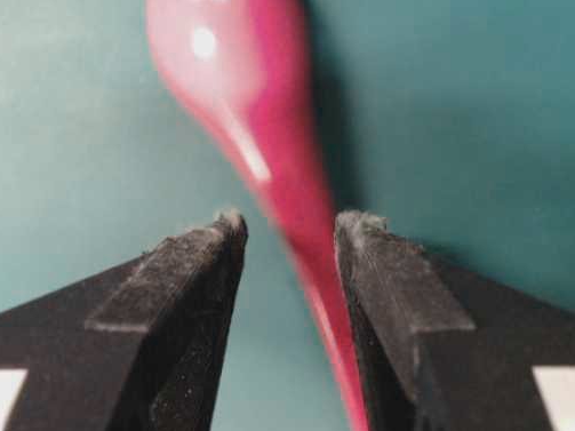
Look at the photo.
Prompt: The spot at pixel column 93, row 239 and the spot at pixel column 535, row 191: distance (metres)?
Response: About 0.119 m, straight-line.

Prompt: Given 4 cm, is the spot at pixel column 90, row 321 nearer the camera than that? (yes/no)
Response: no

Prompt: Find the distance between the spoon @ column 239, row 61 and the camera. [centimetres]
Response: 18.4 cm from the camera.

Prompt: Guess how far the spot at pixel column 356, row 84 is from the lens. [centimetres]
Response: The spot at pixel column 356, row 84 sits about 19.4 cm away.

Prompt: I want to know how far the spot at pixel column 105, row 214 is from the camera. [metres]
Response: Roughly 0.209 m.

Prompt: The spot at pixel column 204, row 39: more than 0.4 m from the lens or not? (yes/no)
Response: no

